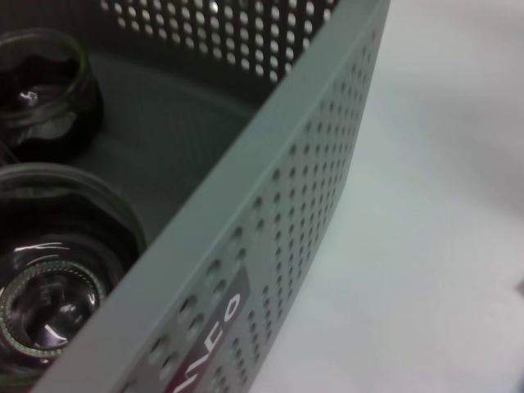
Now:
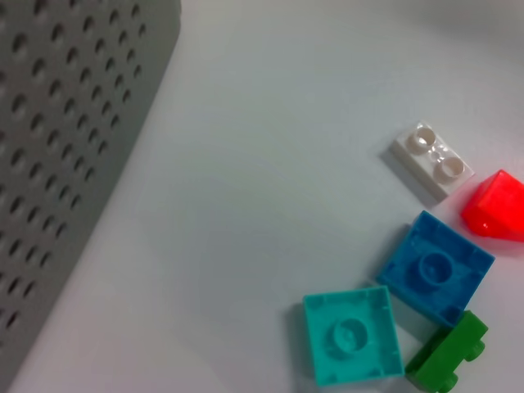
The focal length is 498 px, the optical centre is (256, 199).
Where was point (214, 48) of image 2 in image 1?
[370, 195]
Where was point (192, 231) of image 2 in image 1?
[359, 335]
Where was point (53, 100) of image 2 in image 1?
[312, 207]
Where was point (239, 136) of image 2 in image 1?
[395, 261]
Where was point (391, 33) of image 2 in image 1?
[514, 193]
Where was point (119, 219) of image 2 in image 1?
[297, 320]
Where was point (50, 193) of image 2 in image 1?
[287, 277]
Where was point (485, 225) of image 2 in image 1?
out of view
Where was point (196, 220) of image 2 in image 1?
[363, 327]
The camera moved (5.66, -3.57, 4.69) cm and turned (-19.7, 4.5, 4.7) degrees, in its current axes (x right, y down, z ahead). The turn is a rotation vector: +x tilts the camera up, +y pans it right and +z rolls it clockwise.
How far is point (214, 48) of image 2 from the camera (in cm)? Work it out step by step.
In image 1: (370, 195)
Lens distortion: small
With the camera's turn undone = (370, 195) rotated by (19.7, -4.5, -4.7) degrees = (327, 9)
Parallax in x = 327 - 214 = 113 px
Pixels from centre = 327 - 256 = 71 px
Depth = (focal length * move right - pixels from centre * move ahead) / parallax = (498 * 5.66 - 71 * 4.69) / 113 = (2818.68 - 332.99) / 113 = 2485.69 / 113 = 22.0 cm
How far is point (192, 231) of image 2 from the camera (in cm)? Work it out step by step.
In image 1: (359, 335)
Lens distortion: small
With the camera's turn undone = (359, 335) rotated by (19.7, -4.5, -4.7) degrees = (319, 153)
Parallax in x = 319 - 192 = 127 px
Pixels from centre = 319 - 256 = 63 px
Depth = (focal length * move right - pixels from centre * move ahead) / parallax = (498 * 5.66 - 63 * 4.69) / 127 = (2818.68 - 295.47) / 127 = 2523.21 / 127 = 19.9 cm
